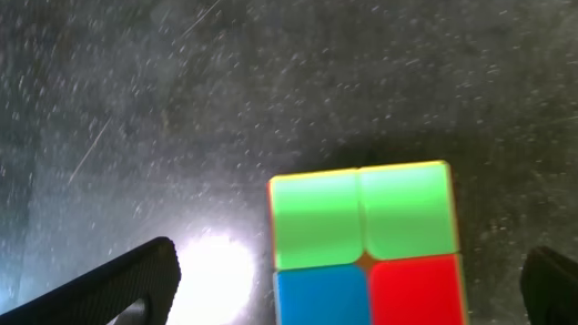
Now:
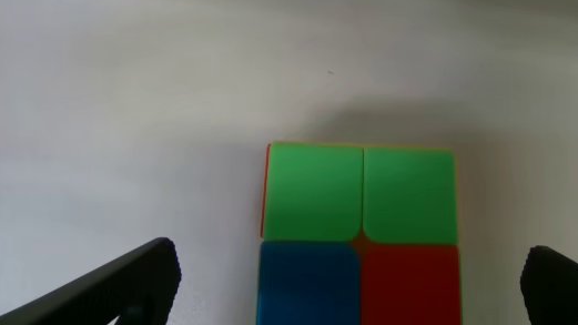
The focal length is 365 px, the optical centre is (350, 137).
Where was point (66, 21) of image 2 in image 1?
out of view
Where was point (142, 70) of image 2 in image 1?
out of view
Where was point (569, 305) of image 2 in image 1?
on the gripper
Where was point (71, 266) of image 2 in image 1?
out of view
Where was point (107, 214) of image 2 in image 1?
out of view
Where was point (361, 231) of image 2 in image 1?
moved
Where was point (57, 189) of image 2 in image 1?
out of view
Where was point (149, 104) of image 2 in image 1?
out of view
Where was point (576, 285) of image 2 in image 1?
on the gripper
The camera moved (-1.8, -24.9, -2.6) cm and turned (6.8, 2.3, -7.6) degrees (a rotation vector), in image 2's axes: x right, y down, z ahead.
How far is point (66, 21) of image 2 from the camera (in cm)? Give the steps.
Match in image 1: out of view, so can't triangulate
Depth by eye ≈ 15.2 cm
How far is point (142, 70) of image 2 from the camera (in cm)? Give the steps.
Match in image 1: out of view, so can't triangulate
Depth by eye ≈ 14.9 cm
